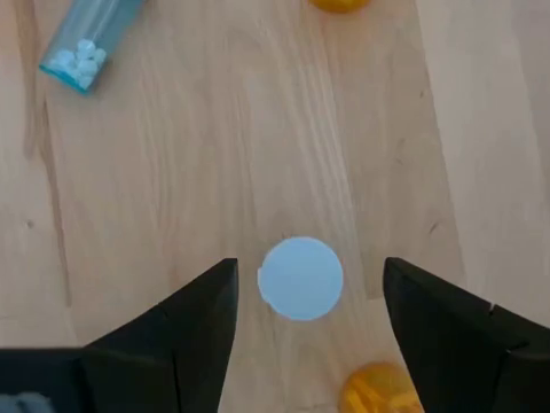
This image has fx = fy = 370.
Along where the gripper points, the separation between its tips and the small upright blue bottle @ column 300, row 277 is 0.6 centimetres.
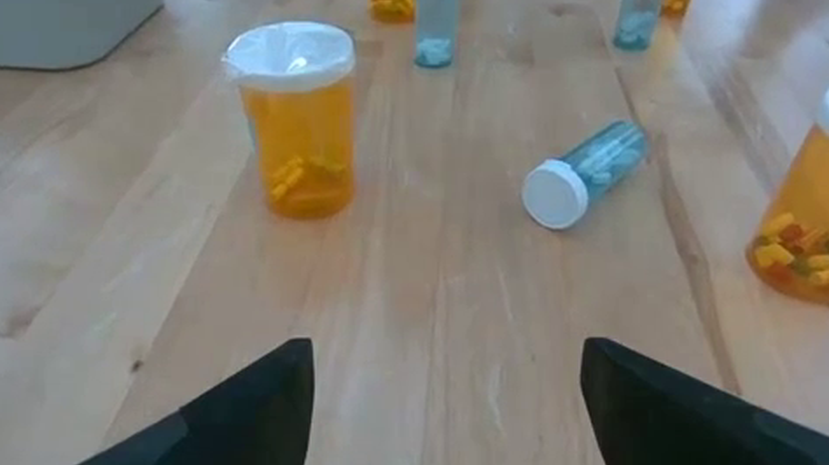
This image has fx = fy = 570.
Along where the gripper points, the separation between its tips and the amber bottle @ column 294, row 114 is 10.9 centimetres.
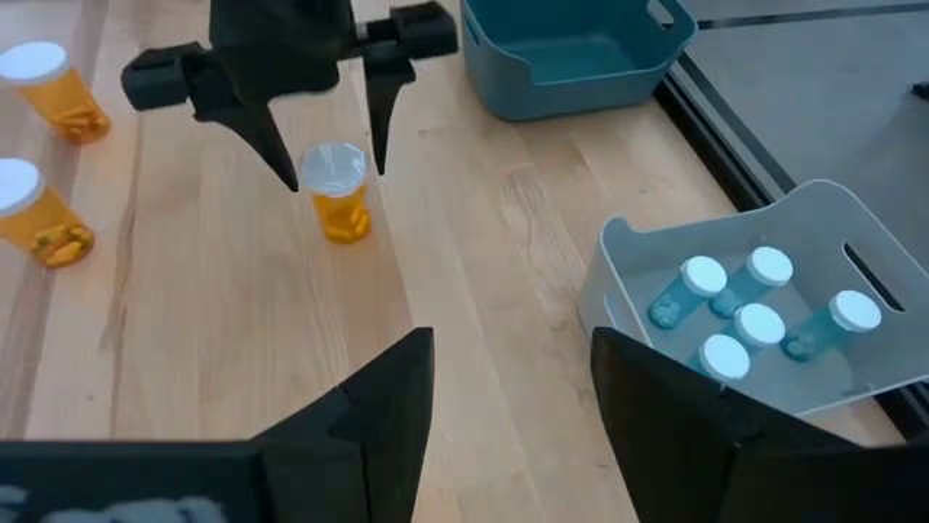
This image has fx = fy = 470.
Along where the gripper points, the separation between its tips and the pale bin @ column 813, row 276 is 23.0 centimetres.
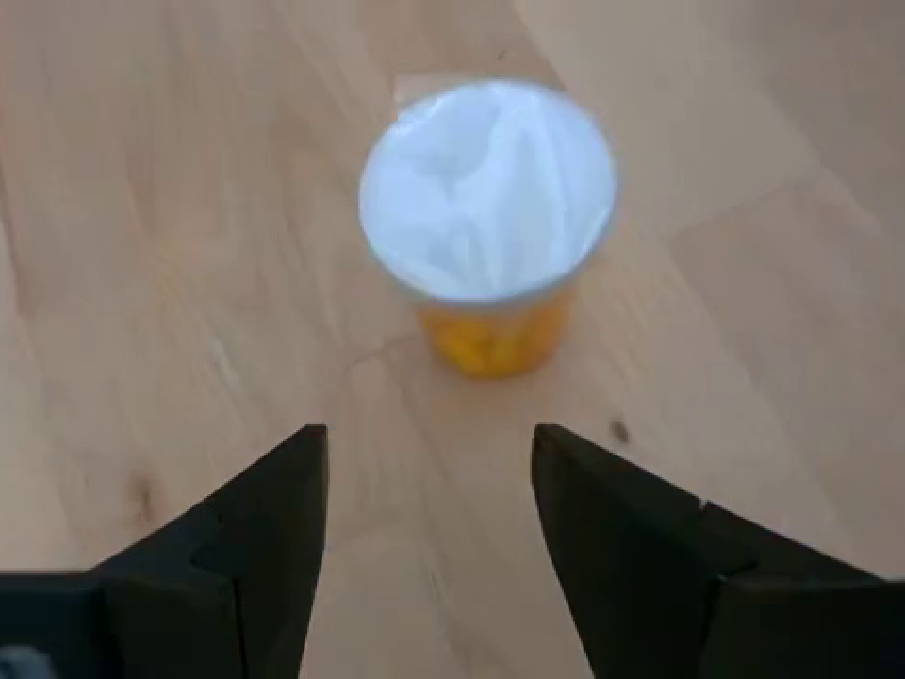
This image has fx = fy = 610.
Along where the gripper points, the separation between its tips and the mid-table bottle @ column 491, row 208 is 1.3 centimetres.
